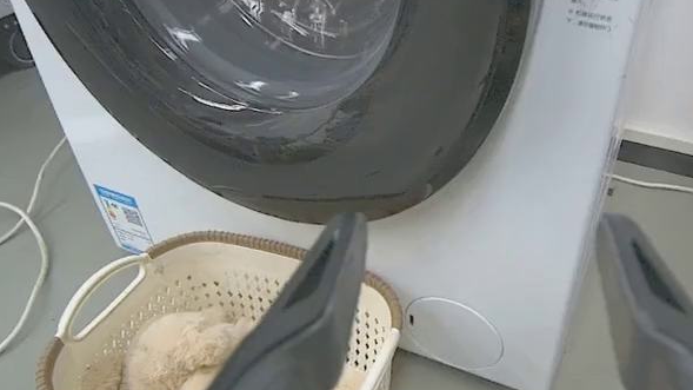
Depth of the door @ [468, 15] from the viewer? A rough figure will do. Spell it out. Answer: thirty-five centimetres
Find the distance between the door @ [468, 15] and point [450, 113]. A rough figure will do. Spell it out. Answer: seven centimetres
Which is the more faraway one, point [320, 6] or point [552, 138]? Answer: point [320, 6]
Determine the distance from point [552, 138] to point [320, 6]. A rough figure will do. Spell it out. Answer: twenty-three centimetres
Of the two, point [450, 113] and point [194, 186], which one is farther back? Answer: point [194, 186]
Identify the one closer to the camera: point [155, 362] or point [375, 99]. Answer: point [375, 99]
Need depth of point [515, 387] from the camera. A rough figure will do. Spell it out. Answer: sixty-two centimetres
